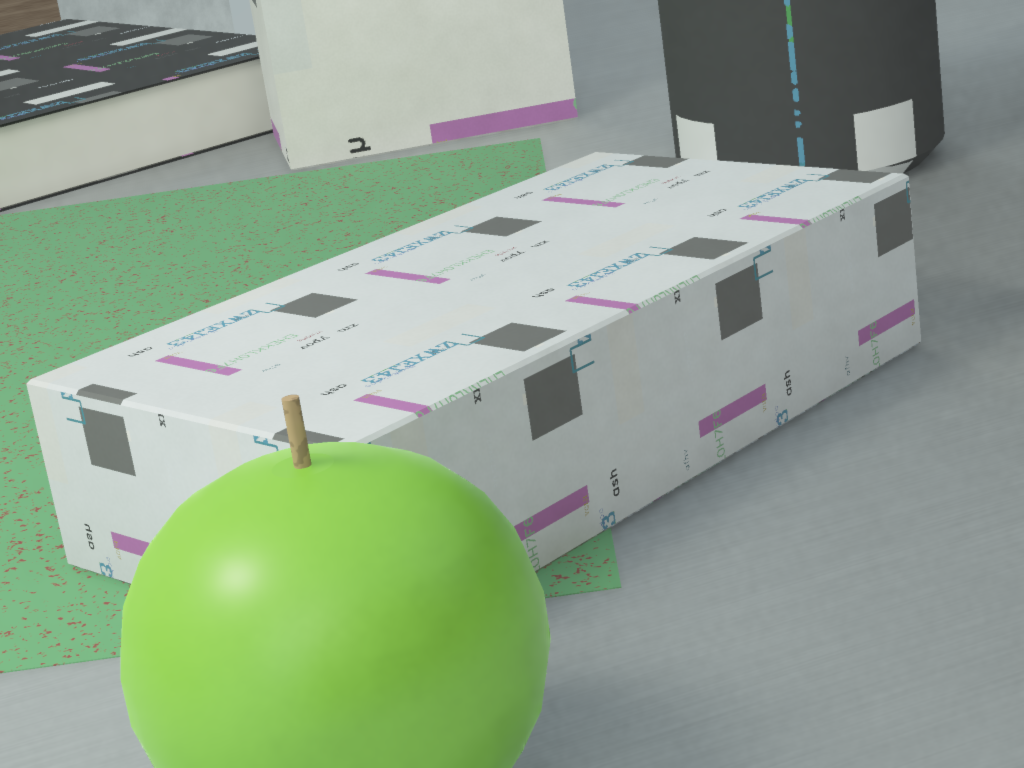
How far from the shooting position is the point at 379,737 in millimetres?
266

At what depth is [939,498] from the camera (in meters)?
0.383

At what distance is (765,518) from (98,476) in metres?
0.127

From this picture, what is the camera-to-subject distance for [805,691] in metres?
0.321

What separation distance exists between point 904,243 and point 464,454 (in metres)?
0.141

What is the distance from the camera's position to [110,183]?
2.445 ft

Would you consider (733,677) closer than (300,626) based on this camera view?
No

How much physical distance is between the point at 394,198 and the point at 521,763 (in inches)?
14.63

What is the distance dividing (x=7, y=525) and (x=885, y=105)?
285mm

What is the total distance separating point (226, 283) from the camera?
0.594 metres

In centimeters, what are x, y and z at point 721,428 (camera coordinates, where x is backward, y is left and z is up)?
(-41.1, -4.2, -0.9)

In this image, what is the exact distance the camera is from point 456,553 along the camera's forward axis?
27.5 cm

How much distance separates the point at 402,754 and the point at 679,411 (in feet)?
0.482

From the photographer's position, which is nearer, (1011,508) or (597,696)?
(597,696)

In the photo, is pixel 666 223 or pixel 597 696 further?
pixel 666 223

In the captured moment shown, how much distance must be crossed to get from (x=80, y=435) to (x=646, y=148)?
0.329m

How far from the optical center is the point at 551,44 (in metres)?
0.727

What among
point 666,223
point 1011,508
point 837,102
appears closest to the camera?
point 1011,508

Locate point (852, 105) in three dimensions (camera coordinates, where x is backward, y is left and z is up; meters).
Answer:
(-0.583, -0.097, 0.080)

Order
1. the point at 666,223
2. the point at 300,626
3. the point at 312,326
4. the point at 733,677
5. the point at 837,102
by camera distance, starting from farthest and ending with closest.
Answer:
the point at 837,102
the point at 666,223
the point at 312,326
the point at 733,677
the point at 300,626

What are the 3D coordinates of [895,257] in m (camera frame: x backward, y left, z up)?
(-0.450, -0.085, 0.028)

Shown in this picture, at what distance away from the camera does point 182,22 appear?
5.851 metres

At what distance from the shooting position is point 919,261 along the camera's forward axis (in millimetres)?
522
